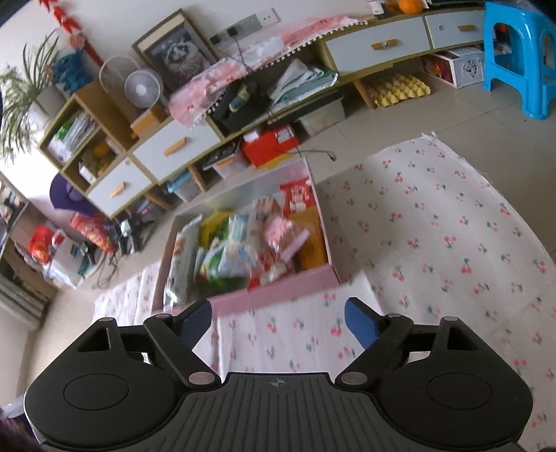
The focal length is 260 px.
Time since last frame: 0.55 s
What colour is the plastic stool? The plastic stool is blue.
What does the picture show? A black gripper is held over a table with an open box of packaged items on it, with drawers, shelves and household clutter behind.
Determine the distance from the cloth at pixel <451, 226> to the point at <398, 39>. [cm] A rough figure will do. Leave out the unit. 96
Need the closer of the point at <213, 257> and the point at <398, 39> to the camera. point at <213, 257>
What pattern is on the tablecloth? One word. Floral
What's the length of the vector from the point at <190, 354> to the point at <414, 97>? [cm] A rough figure will do. Leave out the unit. 126
Determine whether the cloth at pixel <451, 226> or the point at <417, 392> is closer to the camera. point at <417, 392>
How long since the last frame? It has been 0.55 s since the last frame.
